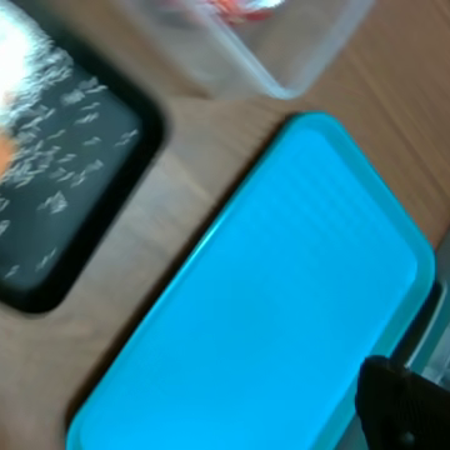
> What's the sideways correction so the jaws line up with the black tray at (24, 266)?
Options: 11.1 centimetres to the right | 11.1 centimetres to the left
11.1 centimetres to the left
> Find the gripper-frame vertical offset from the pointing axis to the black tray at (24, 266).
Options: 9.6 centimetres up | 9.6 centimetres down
9.6 centimetres down
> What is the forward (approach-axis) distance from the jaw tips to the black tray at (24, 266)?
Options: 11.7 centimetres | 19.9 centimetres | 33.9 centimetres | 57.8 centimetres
19.9 centimetres
